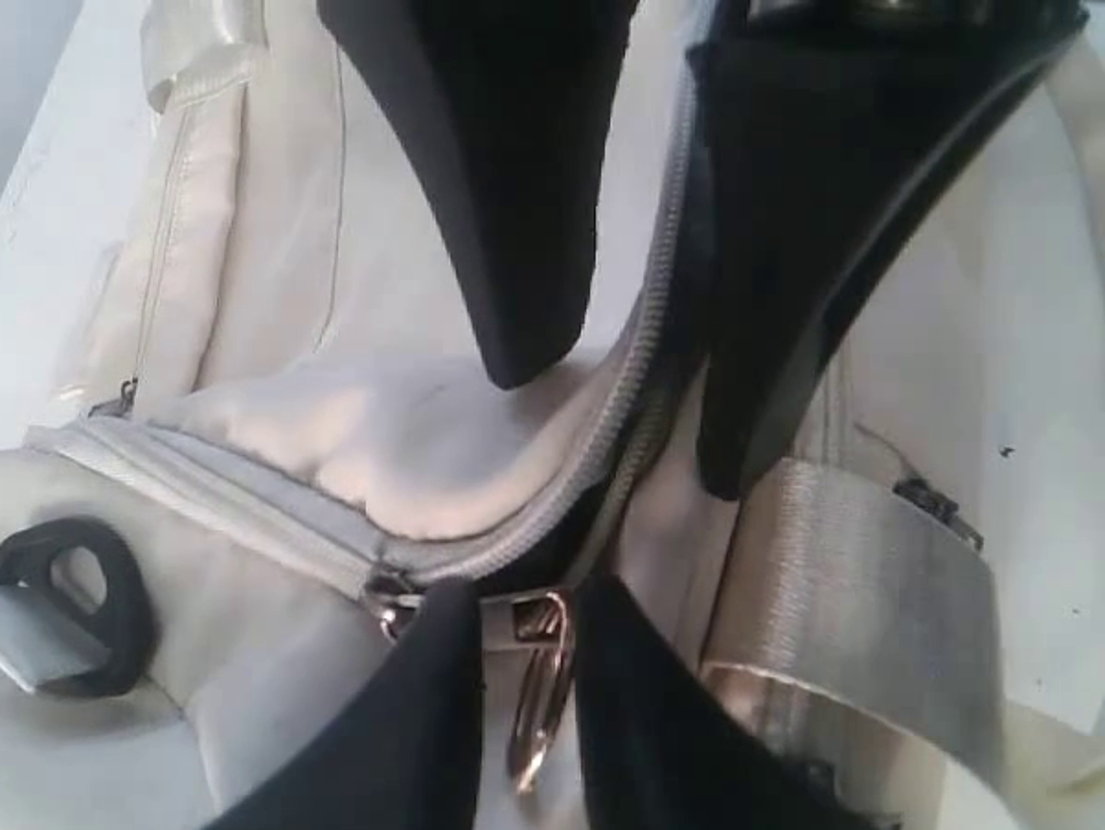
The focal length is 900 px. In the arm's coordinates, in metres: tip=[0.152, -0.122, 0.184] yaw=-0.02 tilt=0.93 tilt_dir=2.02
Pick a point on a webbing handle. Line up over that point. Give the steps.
Webbing handle: pixel (848, 617)
Where the gripper would land: (839, 744)
Offset right in the image ≈ 0.033 m
Offset up in the image ≈ 0.008 m
Image right, in the arm's axes = (cos(yaw), sin(yaw)) = (cos(-0.02), sin(-0.02)) = (1.000, -0.020)
Image up, in the arm's axes = (-sin(yaw), cos(yaw)) = (0.020, 1.000)
Move = offset right × image right + offset up × image up = 0.033 × (1.000, -0.020) + 0.008 × (0.020, 1.000) = (0.033, 0.007) m
Goal = tip + move = (0.152, -0.122) + (0.033, 0.007) = (0.185, -0.115) m
Distance to move = √(0.033² + 0.007²) = 0.034 m
Lined up before moving (within 0.02 m)? 0.034 ≥ 0.02, so no
